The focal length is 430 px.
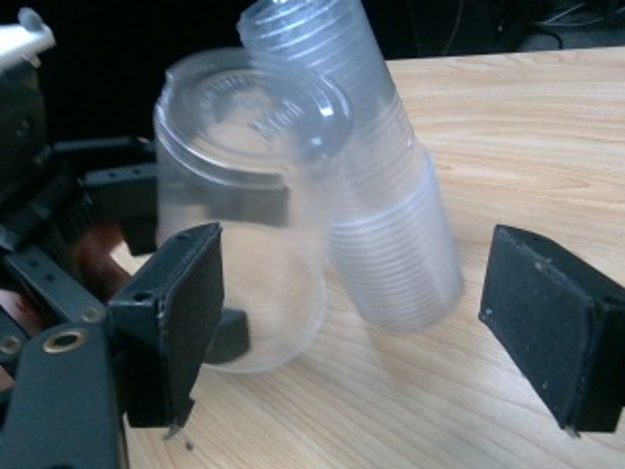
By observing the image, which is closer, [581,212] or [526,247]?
[526,247]

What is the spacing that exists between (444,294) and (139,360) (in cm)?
20.1

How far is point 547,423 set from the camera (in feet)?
0.627

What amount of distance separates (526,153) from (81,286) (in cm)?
31.5

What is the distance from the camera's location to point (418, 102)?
446 millimetres

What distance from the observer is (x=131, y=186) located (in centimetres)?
17.9

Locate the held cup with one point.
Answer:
(241, 196)

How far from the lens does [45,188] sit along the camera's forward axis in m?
0.166

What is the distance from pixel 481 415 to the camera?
204mm

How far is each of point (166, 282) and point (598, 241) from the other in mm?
259

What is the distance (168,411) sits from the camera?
72 mm

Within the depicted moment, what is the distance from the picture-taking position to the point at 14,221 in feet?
0.500

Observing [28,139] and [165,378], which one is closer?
[165,378]

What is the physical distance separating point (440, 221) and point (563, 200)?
11.7 cm

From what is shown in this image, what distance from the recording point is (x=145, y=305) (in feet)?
0.221

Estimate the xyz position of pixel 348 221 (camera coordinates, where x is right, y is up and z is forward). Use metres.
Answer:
(0.017, 0.006, 0.201)

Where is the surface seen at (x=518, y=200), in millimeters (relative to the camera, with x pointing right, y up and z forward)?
(143, 24, 294)

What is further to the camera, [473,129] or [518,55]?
[518,55]
